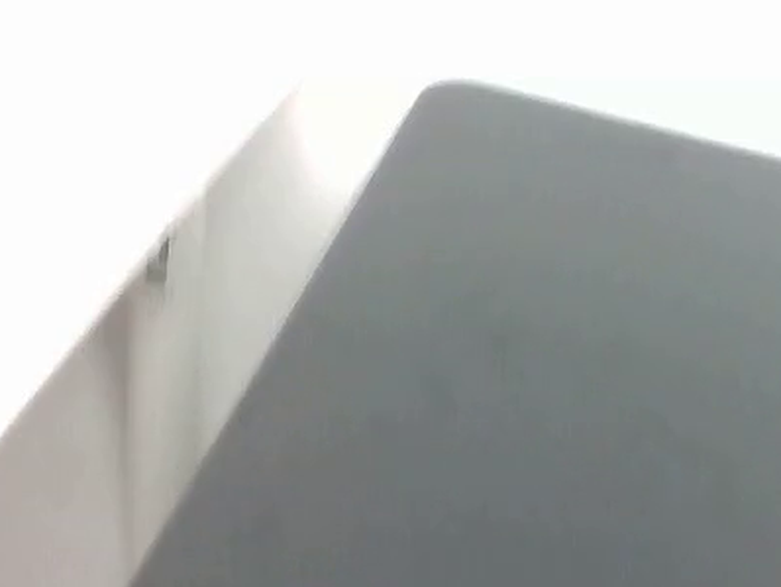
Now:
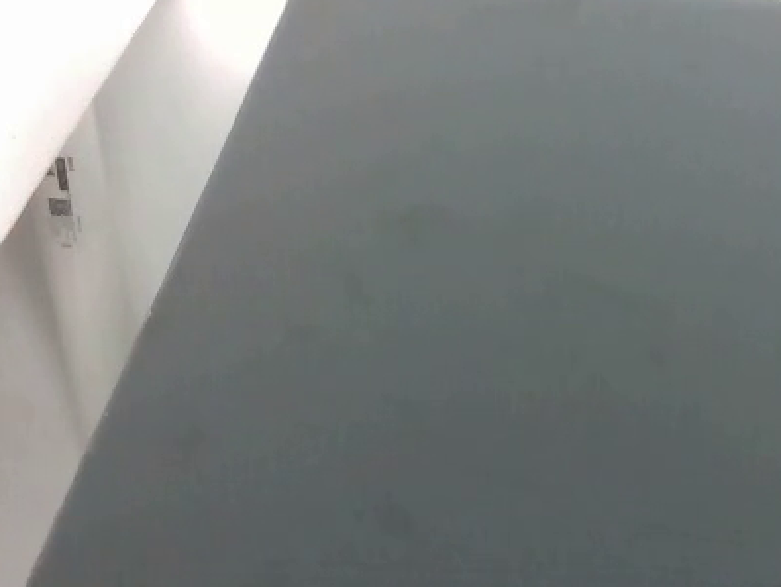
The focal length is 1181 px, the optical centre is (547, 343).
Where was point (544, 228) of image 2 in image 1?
[623, 373]
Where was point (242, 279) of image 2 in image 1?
[332, 380]
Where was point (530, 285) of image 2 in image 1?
[604, 426]
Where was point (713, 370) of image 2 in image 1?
[773, 537]
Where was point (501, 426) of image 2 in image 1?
[562, 562]
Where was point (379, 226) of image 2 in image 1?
[467, 348]
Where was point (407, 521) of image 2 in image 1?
out of view
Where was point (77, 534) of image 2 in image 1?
out of view
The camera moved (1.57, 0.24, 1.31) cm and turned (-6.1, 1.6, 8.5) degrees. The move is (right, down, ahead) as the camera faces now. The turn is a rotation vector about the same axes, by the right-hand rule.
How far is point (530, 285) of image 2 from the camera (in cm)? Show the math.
Same point in image 1: (604, 426)
Lens distortion: small
With the camera's turn undone = (604, 426) rotated by (6.1, -1.6, -8.5) degrees = (573, 294)
Disparity in x = 573 − 530 = 43 px
Pixels from centre = 573 − 547 = 26 px
Depth = (focal length × move right − pixels from centre × move ahead) / disparity = (1181 × 1.57 − 26 × 1.31) / 43 = (1854.17 − 34.06) / 43 = 1820.11 / 43 = 42.3 cm
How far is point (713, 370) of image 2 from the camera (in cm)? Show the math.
Same point in image 1: (773, 537)
Lens distortion: small
With the camera's turn undone = (773, 537) rotated by (6.1, -1.6, -8.5) degrees = (753, 377)
Disparity in x = 753 − 713 = 40 px
Pixels from centre = 753 − 547 = 206 px
Depth = (focal length × move right − pixels from centre × move ahead) / disparity = (1181 × 1.57 − 206 × 1.31) / 40 = (1854.17 − 269.86) / 40 = 1584.31 / 40 = 39.6 cm
